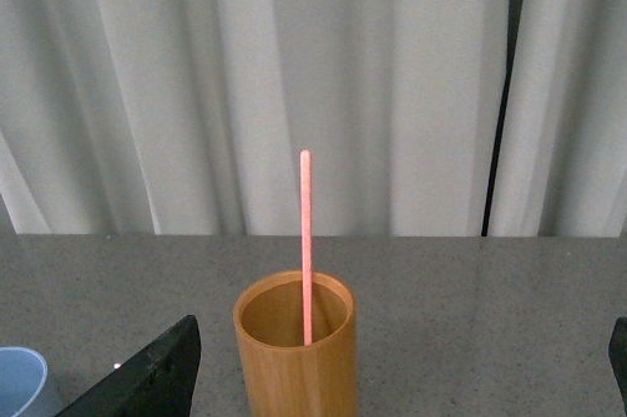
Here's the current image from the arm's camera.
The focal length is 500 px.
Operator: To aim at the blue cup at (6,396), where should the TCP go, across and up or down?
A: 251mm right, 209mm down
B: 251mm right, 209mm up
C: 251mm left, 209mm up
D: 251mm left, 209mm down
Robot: D
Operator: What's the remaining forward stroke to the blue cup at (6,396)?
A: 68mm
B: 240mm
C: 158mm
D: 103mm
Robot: C
